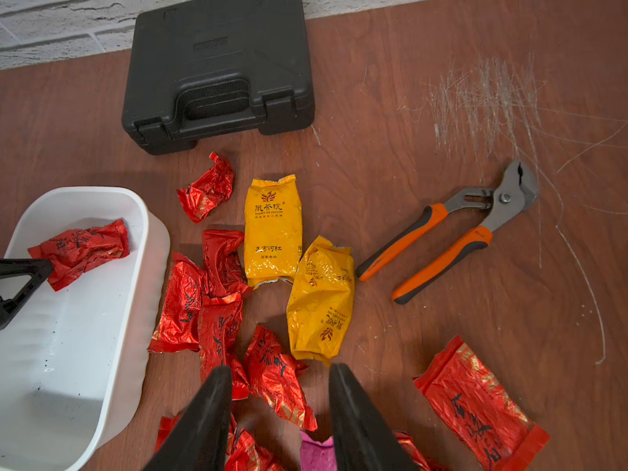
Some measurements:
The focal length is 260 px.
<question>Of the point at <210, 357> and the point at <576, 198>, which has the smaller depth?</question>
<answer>The point at <210, 357></answer>
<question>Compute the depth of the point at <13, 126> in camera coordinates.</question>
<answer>387 millimeters</answer>
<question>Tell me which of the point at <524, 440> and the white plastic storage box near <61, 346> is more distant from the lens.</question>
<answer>The white plastic storage box near <61, 346></answer>
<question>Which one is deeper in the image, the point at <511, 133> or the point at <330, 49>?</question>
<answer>The point at <330, 49></answer>
